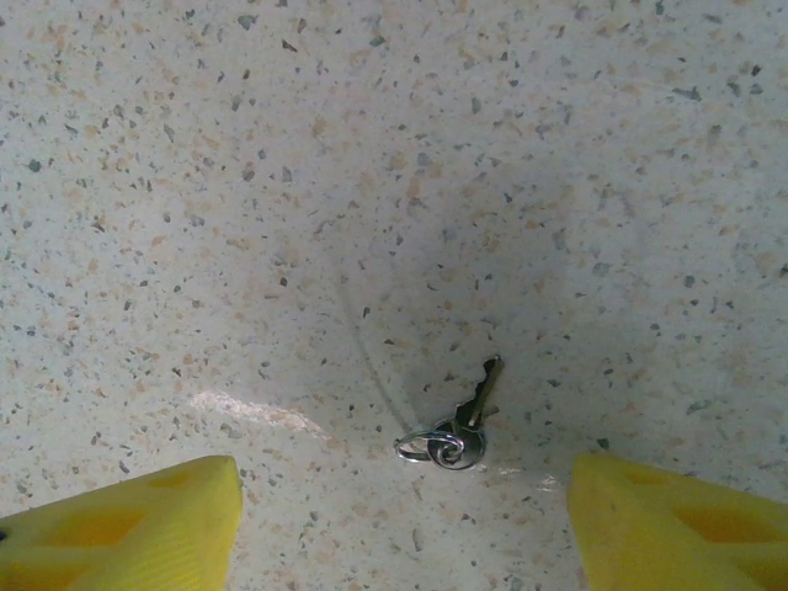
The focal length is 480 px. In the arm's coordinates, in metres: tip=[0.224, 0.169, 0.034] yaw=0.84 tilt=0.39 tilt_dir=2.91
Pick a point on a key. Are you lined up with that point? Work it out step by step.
Key: at (469, 415)
Where the gripper would land: (422, 430)
Error right in the picture ≈ 0.011 m
Error up in the picture ≈ 0.004 m
Picture right, in the arm's axes = (cos(yaw), sin(yaw)) = (cos(0.84), sin(0.84)) = (0.667, 0.745)
Picture up, in the arm's axes = (-sin(yaw), cos(yaw)) = (-0.745, 0.667)
Move = error right * picture right + error up * picture up = 0.011 * (0.667, 0.745) + 0.004 * (-0.745, 0.667) = (0.004, 0.011) m
Target = tip + move = (0.224, 0.169) + (0.004, 0.011) = (0.228, 0.180) m
Length of the move = sqrt(0.004^2 + 0.011^2) = 0.012 m
Lined up (within 0.02 m)? 0.012 < 0.02, so yes
